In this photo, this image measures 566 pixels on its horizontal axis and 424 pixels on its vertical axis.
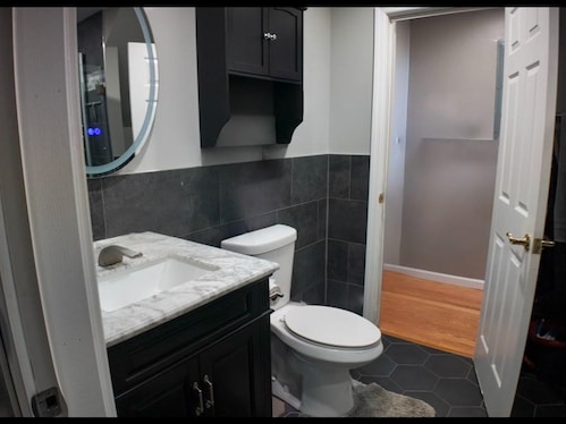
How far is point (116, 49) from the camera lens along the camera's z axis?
54.5 inches

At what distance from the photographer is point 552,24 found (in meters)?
1.24

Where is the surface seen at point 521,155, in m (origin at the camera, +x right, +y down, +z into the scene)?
(0.95, -0.22, 1.56)

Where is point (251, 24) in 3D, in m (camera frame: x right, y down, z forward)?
(-0.14, -0.79, 1.62)

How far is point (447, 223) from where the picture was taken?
10.8ft

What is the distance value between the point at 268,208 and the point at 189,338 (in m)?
1.10

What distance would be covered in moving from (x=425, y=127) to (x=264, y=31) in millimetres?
2025

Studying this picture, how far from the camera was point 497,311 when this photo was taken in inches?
70.5

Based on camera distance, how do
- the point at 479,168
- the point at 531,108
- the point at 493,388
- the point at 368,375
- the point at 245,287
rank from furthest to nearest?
the point at 479,168 > the point at 368,375 > the point at 493,388 > the point at 531,108 > the point at 245,287

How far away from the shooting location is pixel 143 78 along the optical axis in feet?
4.80

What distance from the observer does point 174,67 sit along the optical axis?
1.55 meters

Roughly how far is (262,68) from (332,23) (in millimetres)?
874

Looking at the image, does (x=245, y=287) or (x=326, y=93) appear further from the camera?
(x=326, y=93)

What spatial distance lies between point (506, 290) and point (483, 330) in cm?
47

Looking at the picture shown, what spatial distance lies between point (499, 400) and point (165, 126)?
1.79m

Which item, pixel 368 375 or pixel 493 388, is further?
pixel 368 375

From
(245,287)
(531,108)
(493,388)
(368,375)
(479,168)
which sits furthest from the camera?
(479,168)

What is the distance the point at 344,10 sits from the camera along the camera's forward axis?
2233mm

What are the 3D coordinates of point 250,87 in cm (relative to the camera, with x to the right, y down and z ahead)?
(-16, -61, 188)

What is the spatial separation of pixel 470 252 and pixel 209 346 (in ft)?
9.07

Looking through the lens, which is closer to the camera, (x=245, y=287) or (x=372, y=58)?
(x=245, y=287)

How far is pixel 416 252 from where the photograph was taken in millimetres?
3499

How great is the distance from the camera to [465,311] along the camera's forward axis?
2.86 m
